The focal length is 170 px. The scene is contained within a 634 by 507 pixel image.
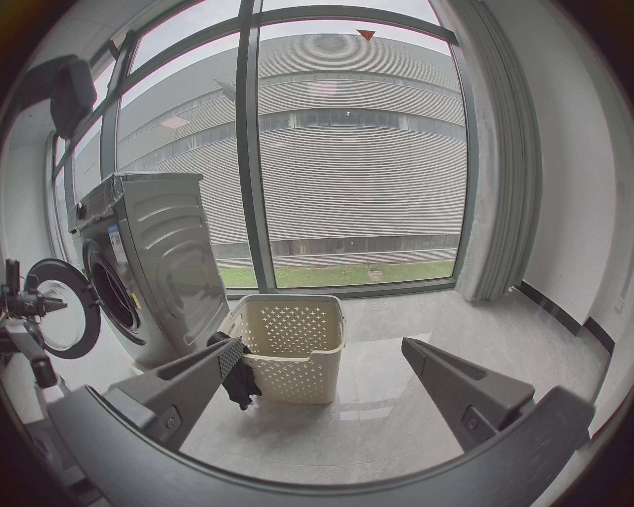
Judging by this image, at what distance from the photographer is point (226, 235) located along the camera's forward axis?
1075 millimetres

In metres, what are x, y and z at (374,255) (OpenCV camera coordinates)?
(0.392, 0.020, 1.142)

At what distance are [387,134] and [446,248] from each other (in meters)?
0.919

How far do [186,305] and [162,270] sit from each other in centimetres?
16.3

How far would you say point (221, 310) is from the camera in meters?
0.720

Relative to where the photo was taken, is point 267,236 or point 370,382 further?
point 267,236

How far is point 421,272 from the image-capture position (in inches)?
46.75

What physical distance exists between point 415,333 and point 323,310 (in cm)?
57.3

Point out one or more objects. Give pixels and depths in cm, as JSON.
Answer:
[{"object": "basket", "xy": [297, 330], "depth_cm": 66.6}, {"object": "garment", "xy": [239, 383], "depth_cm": 38.3}]

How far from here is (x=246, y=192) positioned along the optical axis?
845 millimetres

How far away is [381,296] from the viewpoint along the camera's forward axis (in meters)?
1.147

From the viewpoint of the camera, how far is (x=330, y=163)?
3.073 feet

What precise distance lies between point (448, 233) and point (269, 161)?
4.332 feet

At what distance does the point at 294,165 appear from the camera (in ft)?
3.094

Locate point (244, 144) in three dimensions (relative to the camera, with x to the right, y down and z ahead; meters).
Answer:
(-0.379, -0.565, 0.757)

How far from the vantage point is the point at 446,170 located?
0.915 meters

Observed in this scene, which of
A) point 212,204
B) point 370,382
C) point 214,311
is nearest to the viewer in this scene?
point 370,382

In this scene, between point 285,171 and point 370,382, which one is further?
point 285,171
